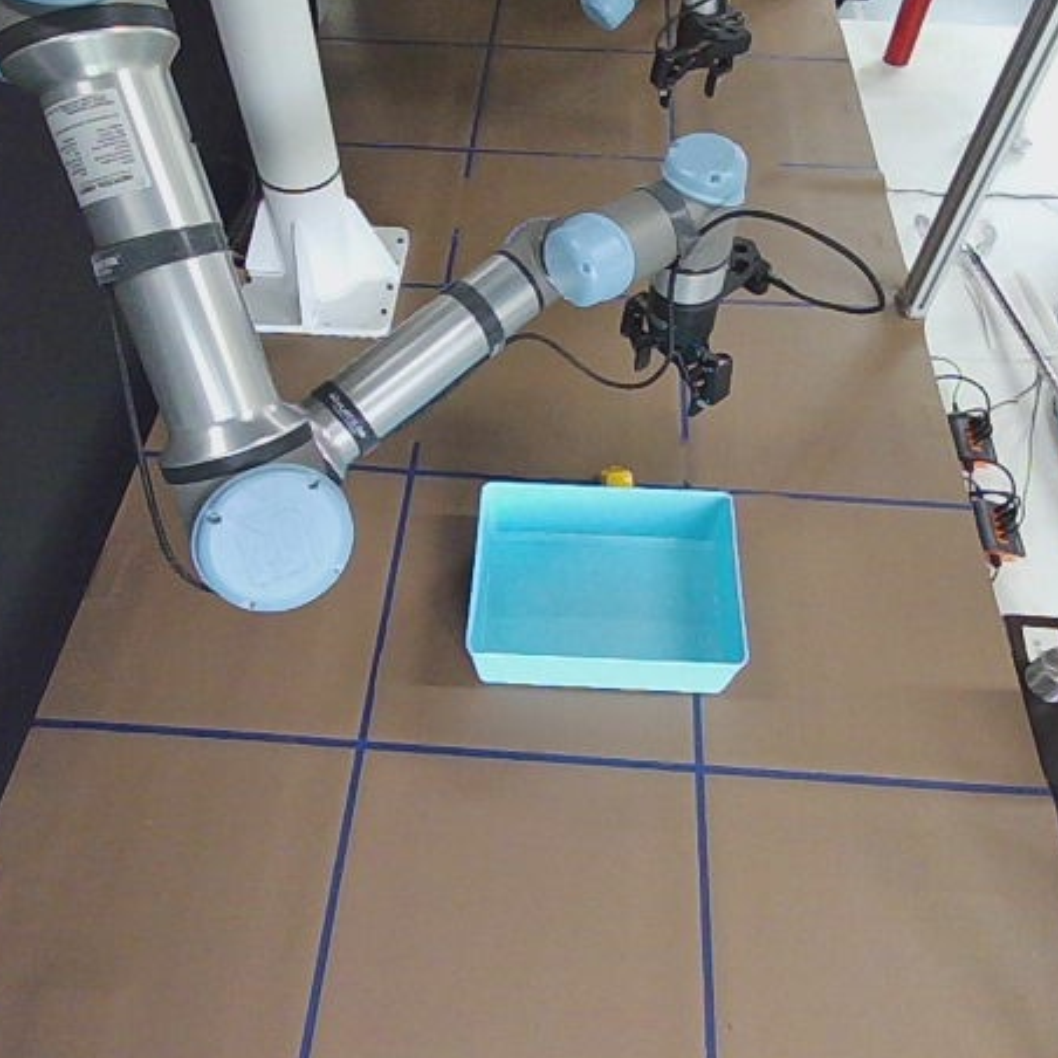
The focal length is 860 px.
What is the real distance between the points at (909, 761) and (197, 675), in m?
0.862
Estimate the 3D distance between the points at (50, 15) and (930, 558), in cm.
112.2
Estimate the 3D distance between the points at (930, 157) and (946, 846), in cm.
151.5
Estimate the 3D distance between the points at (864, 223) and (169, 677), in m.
1.388
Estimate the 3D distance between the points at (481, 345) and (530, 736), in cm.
47.0
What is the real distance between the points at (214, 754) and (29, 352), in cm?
57.2
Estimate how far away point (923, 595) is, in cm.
114.2
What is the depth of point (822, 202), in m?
1.627
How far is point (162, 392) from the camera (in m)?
0.628
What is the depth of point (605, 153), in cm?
170.6
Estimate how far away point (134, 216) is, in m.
0.579
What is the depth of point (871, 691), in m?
1.062
